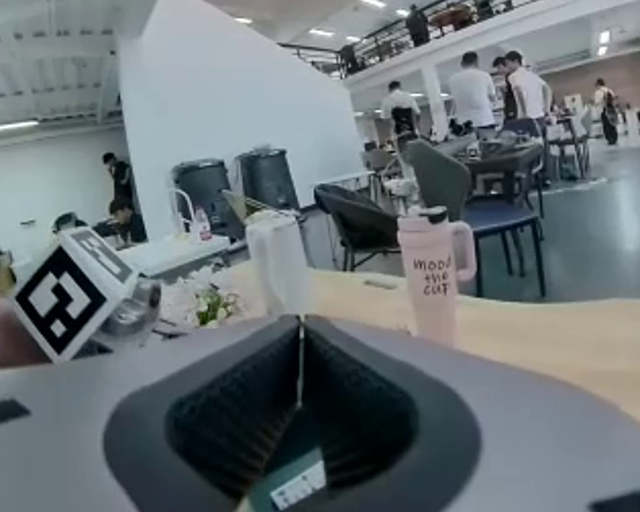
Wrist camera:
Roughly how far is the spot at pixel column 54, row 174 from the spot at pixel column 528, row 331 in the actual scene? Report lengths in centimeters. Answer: 535.3 centimeters.
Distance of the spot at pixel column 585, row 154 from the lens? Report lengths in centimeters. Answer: 292.4 centimeters.
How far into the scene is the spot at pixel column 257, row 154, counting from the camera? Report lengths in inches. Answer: 135.1 inches.
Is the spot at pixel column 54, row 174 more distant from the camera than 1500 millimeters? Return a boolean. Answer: True
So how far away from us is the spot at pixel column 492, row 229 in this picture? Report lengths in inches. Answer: 49.4 inches.
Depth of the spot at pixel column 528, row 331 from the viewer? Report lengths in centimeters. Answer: 56.2 centimeters.
